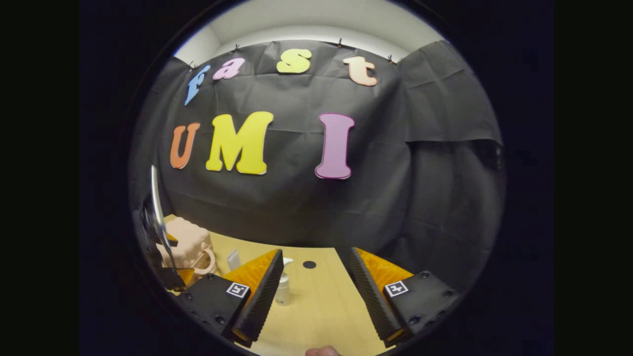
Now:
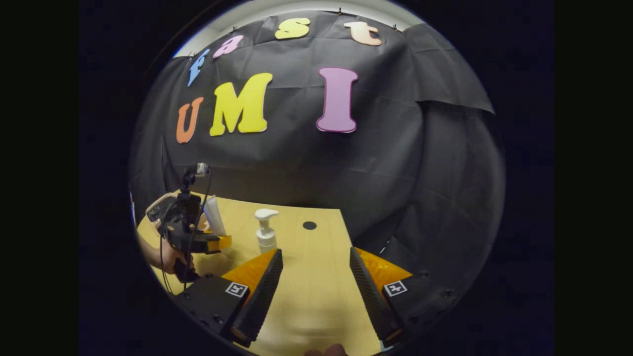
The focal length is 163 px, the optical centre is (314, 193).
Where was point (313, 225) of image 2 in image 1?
[313, 264]
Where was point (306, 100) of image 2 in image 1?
[306, 146]
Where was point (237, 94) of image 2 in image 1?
[236, 130]
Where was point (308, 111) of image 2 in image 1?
[307, 157]
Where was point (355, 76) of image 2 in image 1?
[352, 123]
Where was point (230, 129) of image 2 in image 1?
[228, 167]
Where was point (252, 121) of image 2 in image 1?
[252, 163]
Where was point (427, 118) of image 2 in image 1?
[416, 156]
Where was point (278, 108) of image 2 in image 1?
[278, 151]
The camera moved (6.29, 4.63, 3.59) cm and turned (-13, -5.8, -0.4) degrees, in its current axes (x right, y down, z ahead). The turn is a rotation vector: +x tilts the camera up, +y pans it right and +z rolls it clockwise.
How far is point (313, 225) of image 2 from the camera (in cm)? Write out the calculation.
Match in image 1: (313, 264)
Lens distortion: too large to triangulate
Estimated depth: about 60.2 cm
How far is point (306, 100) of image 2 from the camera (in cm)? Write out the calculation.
Match in image 1: (306, 146)
Lens distortion: too large to triangulate
Estimated depth: about 54.5 cm
